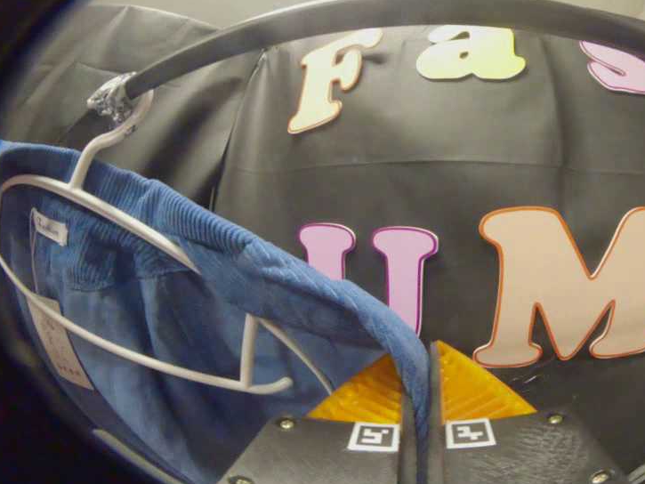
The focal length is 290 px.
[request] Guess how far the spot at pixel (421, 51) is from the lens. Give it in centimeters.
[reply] In camera coordinates, the spot at pixel (421, 51) has a depth of 49.7 cm.
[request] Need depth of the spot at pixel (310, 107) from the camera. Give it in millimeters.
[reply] The spot at pixel (310, 107) sits 642 mm from the camera.
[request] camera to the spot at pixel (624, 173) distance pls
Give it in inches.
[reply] From where the picture was taken, the spot at pixel (624, 173) is about 9.3 in away.
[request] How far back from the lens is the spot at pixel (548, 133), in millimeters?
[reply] Looking through the camera, the spot at pixel (548, 133) is about 321 mm away.
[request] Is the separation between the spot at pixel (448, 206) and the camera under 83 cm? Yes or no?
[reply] yes
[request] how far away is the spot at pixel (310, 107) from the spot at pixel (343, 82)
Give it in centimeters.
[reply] As the crow flies, the spot at pixel (343, 82) to the spot at pixel (310, 107) is 10.8 cm.
